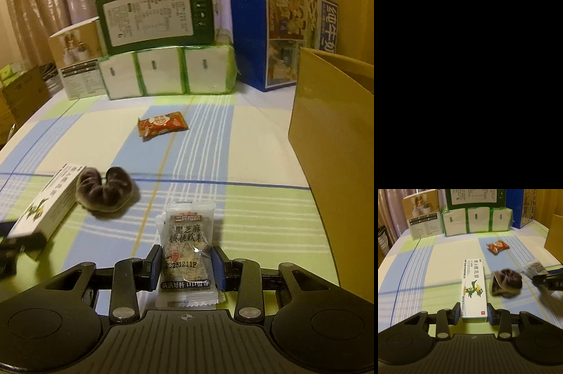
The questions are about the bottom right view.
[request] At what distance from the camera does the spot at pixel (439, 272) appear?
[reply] 23.5 cm or so.
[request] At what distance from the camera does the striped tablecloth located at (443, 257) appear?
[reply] 27.2 cm or so.
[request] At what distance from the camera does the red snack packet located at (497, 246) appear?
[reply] 26.6 cm or so.
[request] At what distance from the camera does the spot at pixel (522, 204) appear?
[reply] 29.7 cm or so.
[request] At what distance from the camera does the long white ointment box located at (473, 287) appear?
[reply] 16.2 cm or so.
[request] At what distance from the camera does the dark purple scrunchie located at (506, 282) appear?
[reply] 16.6 cm or so.
